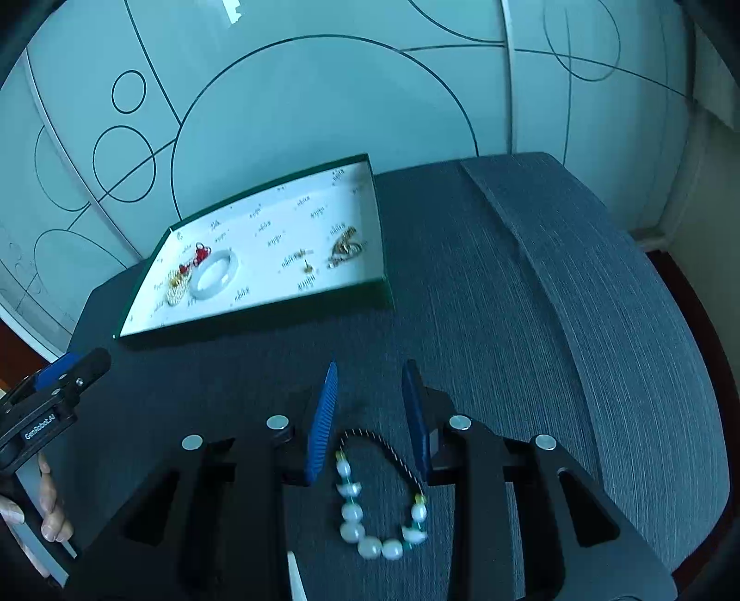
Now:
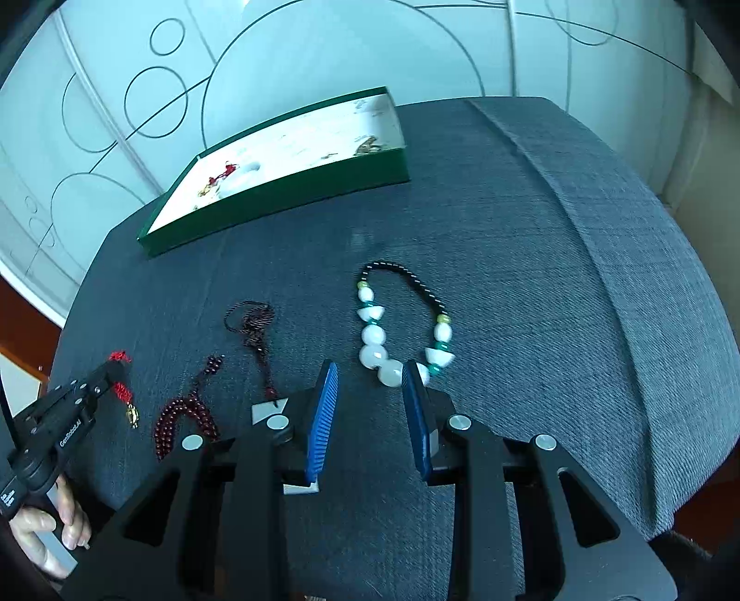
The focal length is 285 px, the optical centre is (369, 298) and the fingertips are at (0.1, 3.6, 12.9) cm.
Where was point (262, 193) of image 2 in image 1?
[233, 319]
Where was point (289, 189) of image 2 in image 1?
[263, 315]
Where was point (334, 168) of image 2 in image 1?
[311, 298]
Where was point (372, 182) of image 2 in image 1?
[352, 309]
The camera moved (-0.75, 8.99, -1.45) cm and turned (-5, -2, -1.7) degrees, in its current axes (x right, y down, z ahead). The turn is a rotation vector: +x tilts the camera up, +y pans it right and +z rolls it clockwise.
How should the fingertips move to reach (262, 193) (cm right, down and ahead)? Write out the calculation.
In image 1: (233, 319)
Lens distortion: too large to triangulate
Estimated depth ≈ 23.4 cm
Right of the camera ≈ -9.7 cm
Down from the camera ≈ -9.5 cm
From the fingertips = (right, down, depth) - fingertips = (-9.7, -9.5, 23.4) - (0.1, 3.6, 12.9) = (-9.8, -13.1, 10.5) cm
Between the fingers? no
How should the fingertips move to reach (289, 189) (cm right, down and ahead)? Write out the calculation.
In image 1: (263, 315)
Lens distortion: too large to triangulate
Estimated depth ≈ 23.2 cm
Right of the camera ≈ -7.1 cm
Down from the camera ≈ -9.7 cm
From the fingertips = (right, down, depth) - fingertips = (-7.1, -9.7, 23.2) - (0.1, 3.6, 12.9) = (-7.2, -13.3, 10.3) cm
Between the fingers? no
